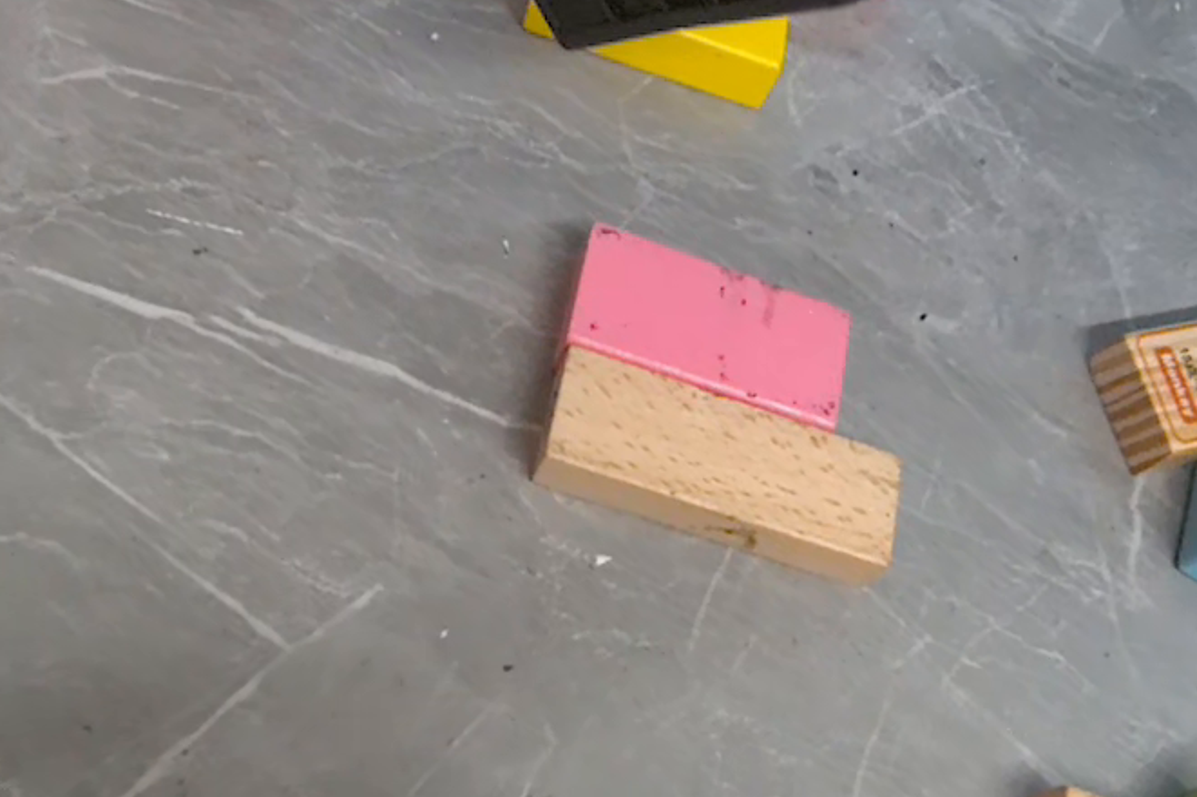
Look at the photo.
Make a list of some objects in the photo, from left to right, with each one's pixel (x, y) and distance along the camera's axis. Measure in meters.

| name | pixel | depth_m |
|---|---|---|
| pink block | [674, 314] | 0.257 |
| light wooden block | [676, 455] | 0.247 |

